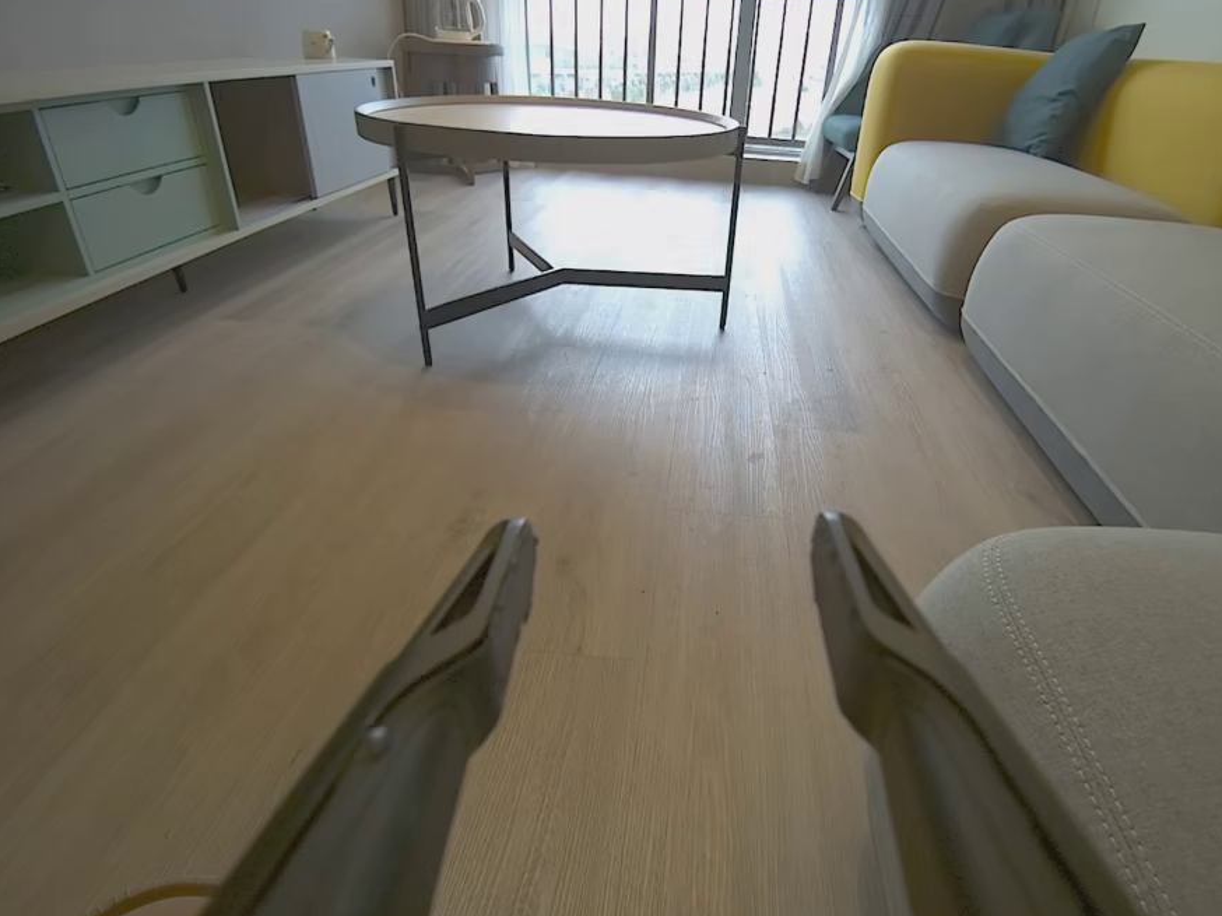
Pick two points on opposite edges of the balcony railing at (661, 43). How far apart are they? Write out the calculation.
True size ~ 148.8 cm
Edges: (527, 33), (835, 56)
Size in the image = sqrt((835 - 527)**2 + (56 - 33)**2) = 309 px
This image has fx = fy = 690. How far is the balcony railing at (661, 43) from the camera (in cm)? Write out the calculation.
Depth = focal length * true size / size in the image = 690 * 148.8 / 309 = 332.3 cm
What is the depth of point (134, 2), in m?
1.689
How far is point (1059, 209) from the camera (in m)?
1.517
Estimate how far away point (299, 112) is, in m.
1.834
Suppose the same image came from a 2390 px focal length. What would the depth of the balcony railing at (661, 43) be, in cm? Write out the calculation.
Depth = focal length * true size / size in the image = 2390 * 148.8 / 309 = 1150.9 cm
